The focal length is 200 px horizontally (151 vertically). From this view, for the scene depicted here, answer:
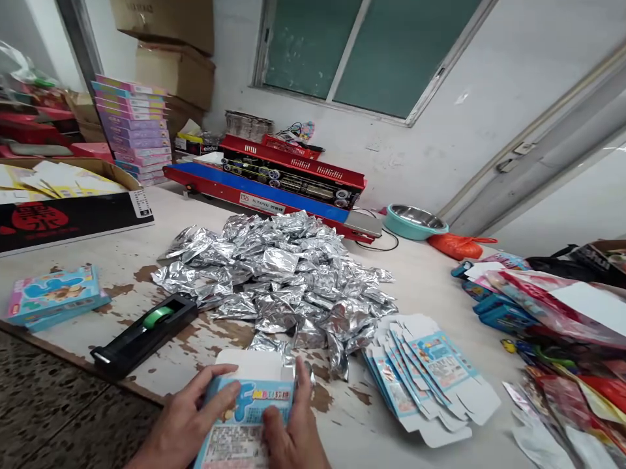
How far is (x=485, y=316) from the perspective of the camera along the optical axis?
2.181 feet

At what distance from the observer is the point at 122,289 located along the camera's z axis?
0.441 meters

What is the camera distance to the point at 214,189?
0.786 m

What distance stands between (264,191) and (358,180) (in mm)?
410

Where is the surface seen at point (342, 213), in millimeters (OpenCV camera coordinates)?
(112, -112, 804)

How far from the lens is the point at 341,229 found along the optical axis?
74.0 cm

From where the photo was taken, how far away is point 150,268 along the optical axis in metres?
0.501

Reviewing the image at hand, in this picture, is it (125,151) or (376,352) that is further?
(125,151)

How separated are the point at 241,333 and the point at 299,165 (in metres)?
0.771

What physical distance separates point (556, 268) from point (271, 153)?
1395 mm

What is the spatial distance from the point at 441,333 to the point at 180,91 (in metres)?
2.630

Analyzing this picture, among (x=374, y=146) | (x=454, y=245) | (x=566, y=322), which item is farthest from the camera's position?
(x=374, y=146)

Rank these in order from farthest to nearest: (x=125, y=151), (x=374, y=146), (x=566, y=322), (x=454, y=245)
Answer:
(x=374, y=146) → (x=454, y=245) → (x=125, y=151) → (x=566, y=322)

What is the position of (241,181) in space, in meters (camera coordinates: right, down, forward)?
(-0.334, -0.334, 0.924)

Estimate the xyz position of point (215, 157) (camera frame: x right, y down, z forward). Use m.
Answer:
(-0.580, -0.610, 1.156)

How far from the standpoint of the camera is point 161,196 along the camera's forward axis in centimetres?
87.8

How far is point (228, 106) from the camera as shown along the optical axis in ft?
6.228

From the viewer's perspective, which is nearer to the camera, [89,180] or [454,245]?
[89,180]

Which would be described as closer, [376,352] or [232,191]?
[376,352]

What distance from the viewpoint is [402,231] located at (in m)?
1.060

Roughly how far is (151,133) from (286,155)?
0.527 m

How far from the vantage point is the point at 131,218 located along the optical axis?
2.067ft

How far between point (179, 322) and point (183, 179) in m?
0.744
